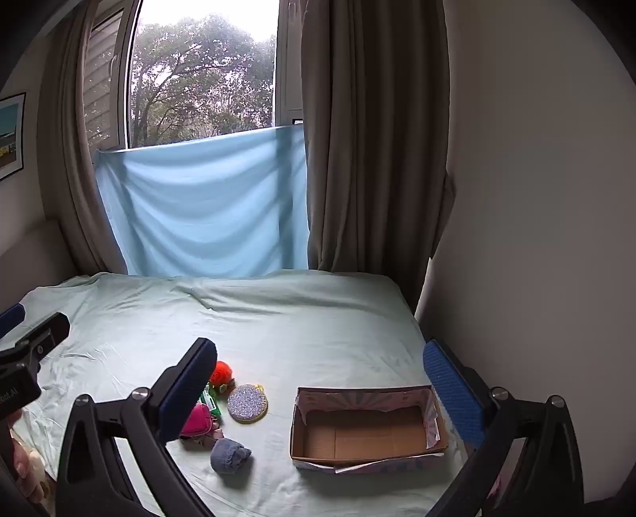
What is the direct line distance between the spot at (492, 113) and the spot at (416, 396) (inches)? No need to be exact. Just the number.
31
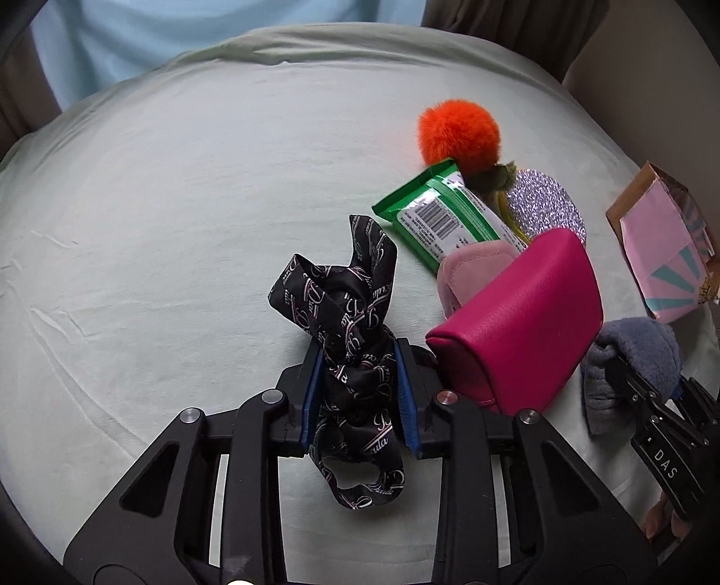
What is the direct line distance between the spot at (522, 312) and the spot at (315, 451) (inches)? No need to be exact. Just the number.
4
